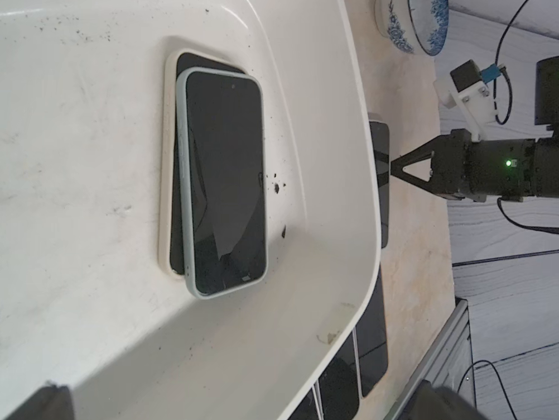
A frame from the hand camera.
* **remaining end effector advance to the pale-green-cased phone:** 17.9 cm.
* **TCP lateral offset to the pale-green-cased phone:** Left: 0.4 cm.
